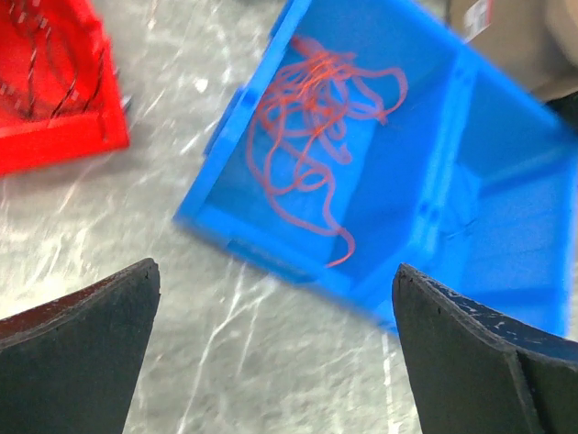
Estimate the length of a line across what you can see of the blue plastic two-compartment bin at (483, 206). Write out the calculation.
Physical size ≈ 24.4 cm
Opposite edges: (351, 307), (478, 56)
Size in the image = √((478 - 351)² + (307 - 56)²) = 281 px
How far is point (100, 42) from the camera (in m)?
0.256
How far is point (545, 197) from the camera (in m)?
0.376
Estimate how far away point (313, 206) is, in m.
0.366
